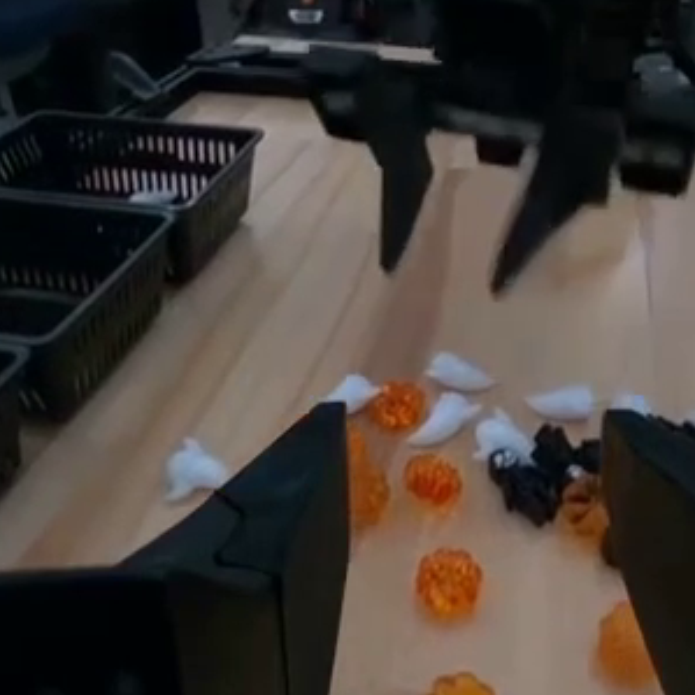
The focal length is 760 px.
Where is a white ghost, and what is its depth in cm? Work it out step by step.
Pixel: (452, 412)
Edges: (418, 444), (464, 398)
Apparent span = sqrt((464 - 418)**2 + (444 - 398)**2) = 65 px
Physical span ~ 2.9 cm
Distance from the camera = focal length * physical span / apparent span = 760 * 2.9 / 65 = 33.9 cm
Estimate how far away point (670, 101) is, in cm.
30.4
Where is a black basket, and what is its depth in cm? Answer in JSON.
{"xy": [8, 268], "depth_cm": 40.2}
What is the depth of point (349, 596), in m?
0.253
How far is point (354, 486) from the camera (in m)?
0.282
